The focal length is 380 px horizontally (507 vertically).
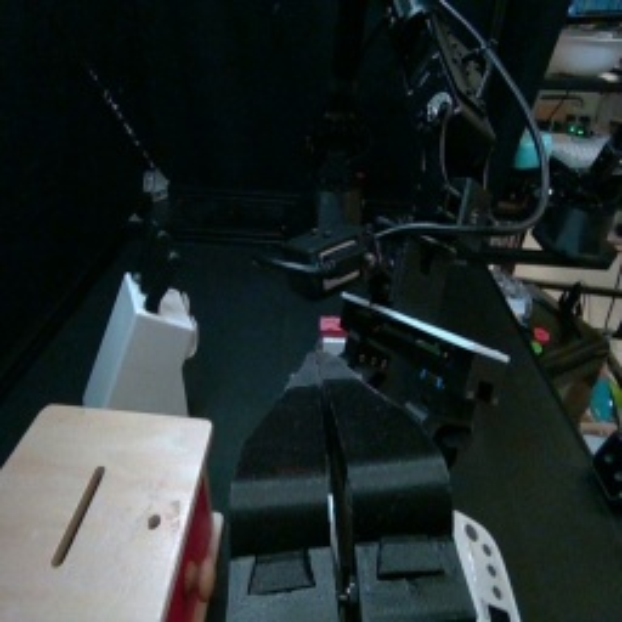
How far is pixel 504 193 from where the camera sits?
3.123 ft

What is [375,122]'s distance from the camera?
87.4 centimetres
